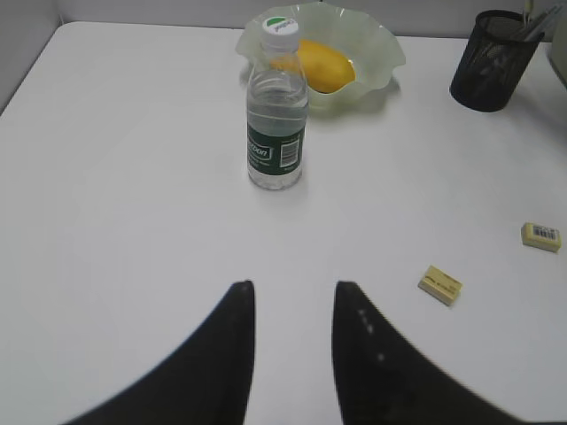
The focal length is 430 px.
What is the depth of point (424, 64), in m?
0.658
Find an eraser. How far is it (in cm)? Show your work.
Position in the image: (438, 283)
Edge pixels: (434, 296), (447, 275)
Span in the image = √((447 − 434)² + (296 − 275)²) = 25 px
Physical span ≈ 2.2 cm
Distance from the camera = focal length × physical span / span in the image = 430 × 2.2 / 25 = 37.8 cm
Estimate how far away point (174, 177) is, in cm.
47.5
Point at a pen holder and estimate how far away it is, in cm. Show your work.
Position in the image: (494, 59)
Edge pixels: (467, 46), (521, 75)
Span in the image = √((521 − 467)² + (75 − 46)²) = 61 px
Physical span ≈ 7.5 cm
Distance from the camera = focal length × physical span / span in the image = 430 × 7.5 / 61 = 52.9 cm
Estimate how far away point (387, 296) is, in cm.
39.1
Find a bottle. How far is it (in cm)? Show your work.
Position in the image: (276, 97)
Edge pixels: (247, 103), (307, 103)
Span in the image = 307 − 247 = 60 px
Physical span ≈ 5.5 cm
Distance from the camera = focal length × physical span / span in the image = 430 × 5.5 / 60 = 39.4 cm
